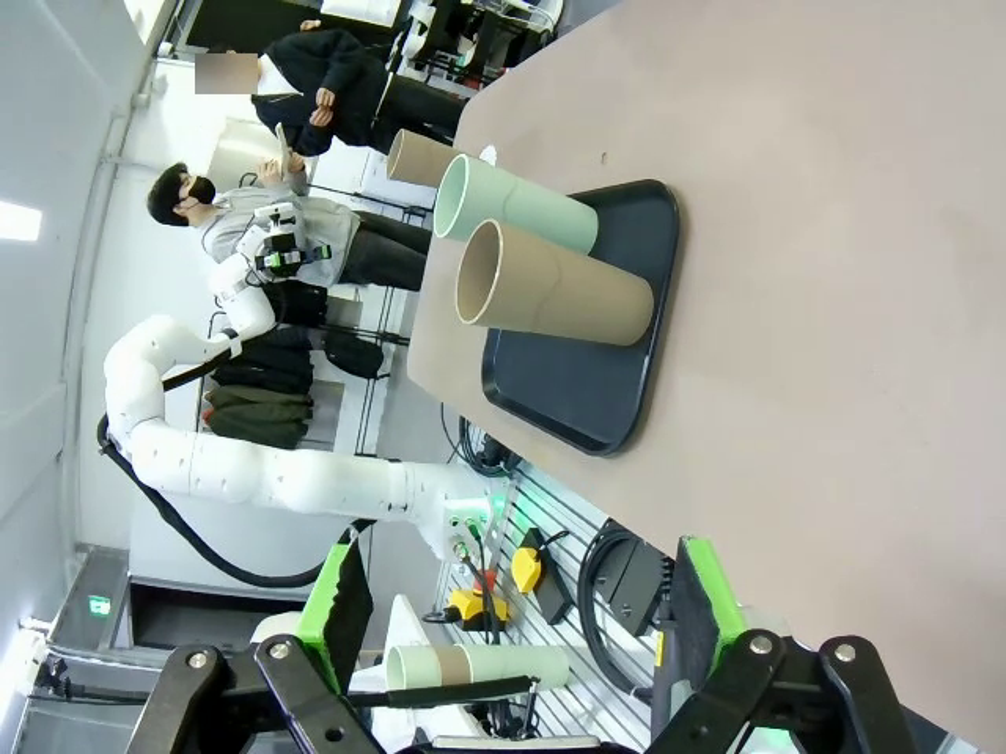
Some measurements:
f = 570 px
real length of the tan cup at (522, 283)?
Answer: 170 mm
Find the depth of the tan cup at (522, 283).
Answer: 422 mm
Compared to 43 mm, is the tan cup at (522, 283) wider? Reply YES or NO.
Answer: YES
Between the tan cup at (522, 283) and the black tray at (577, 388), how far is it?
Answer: 190 mm
